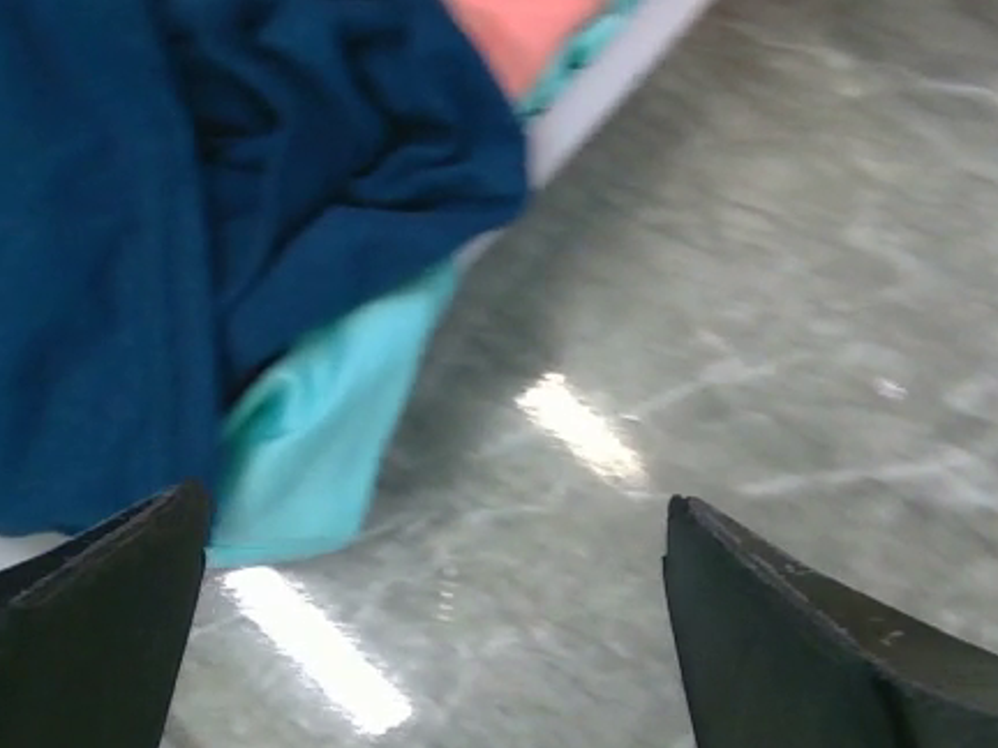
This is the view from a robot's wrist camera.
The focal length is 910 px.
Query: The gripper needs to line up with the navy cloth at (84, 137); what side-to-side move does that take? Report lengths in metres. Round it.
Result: Left by 0.09 m.
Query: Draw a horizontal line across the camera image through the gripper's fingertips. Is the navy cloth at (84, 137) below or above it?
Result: Above.
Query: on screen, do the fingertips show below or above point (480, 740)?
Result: Above.
